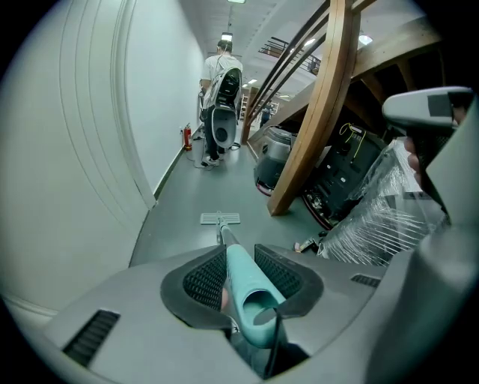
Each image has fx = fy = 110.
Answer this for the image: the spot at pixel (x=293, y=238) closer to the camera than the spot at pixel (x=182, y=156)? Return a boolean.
True
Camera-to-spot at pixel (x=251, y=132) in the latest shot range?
334 centimetres
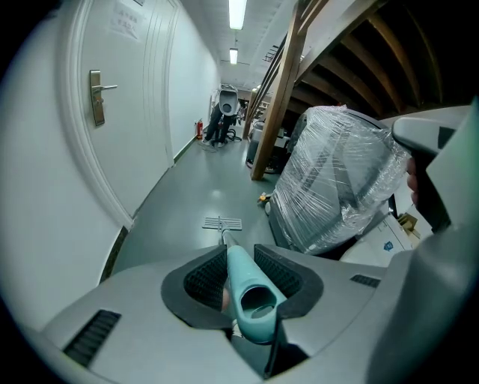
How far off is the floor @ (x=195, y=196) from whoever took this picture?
139 centimetres
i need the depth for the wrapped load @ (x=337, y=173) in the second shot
53 centimetres
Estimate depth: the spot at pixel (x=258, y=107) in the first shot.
202 centimetres
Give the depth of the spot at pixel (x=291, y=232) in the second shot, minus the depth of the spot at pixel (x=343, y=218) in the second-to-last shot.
-26 centimetres
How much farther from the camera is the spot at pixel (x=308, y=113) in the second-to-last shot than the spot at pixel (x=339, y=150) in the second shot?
19 centimetres
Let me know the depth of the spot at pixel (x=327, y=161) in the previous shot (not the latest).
121 centimetres
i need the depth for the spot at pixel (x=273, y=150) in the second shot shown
185 centimetres
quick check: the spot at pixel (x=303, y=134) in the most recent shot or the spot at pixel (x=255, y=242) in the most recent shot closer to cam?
The spot at pixel (x=303, y=134) in the most recent shot
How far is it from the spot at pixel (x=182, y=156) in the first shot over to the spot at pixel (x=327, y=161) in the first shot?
244 centimetres
